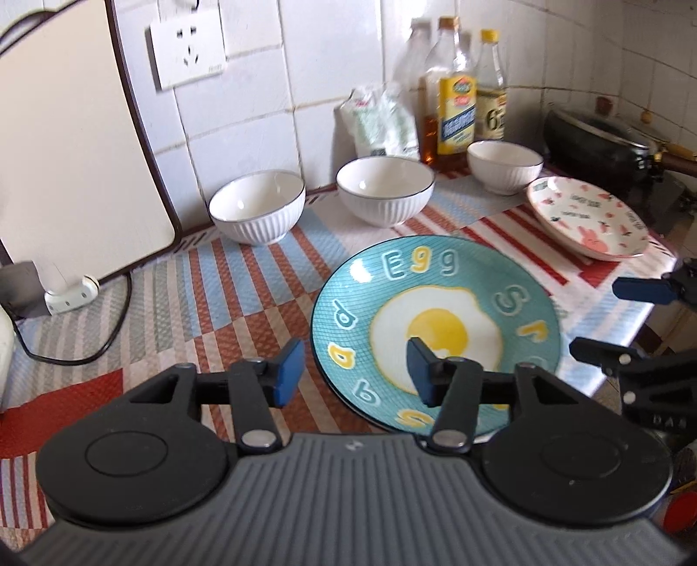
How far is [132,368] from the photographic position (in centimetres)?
26.1

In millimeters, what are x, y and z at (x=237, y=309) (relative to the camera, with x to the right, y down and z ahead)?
(-115, 40, 311)

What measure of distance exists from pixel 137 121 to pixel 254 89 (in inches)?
6.26

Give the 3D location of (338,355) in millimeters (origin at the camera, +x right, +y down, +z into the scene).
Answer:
(-10, 64, 238)

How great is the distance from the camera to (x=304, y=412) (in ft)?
0.756

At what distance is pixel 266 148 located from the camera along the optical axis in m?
0.426

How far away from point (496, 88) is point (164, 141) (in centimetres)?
53.1

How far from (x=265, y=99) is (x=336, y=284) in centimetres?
28.2

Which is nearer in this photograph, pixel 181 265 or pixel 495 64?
pixel 181 265

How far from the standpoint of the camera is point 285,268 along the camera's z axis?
0.356m

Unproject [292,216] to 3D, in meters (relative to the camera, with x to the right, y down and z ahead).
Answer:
(-0.068, -0.062, 0.362)

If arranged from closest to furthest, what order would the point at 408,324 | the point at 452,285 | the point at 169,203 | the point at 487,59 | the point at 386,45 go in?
the point at 408,324 < the point at 452,285 < the point at 169,203 < the point at 386,45 < the point at 487,59

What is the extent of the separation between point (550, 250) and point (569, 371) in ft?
0.569

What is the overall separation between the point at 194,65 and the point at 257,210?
8.30 inches

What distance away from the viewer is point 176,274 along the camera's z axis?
0.361 m

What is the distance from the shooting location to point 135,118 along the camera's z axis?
284mm

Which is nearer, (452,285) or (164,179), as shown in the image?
(452,285)

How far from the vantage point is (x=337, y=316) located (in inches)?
10.48

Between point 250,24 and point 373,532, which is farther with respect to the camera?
point 250,24

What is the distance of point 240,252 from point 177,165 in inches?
6.08

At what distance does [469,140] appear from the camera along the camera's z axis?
1.614 ft

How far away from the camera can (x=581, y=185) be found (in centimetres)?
41.8

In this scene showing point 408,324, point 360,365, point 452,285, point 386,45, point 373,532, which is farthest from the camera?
point 386,45
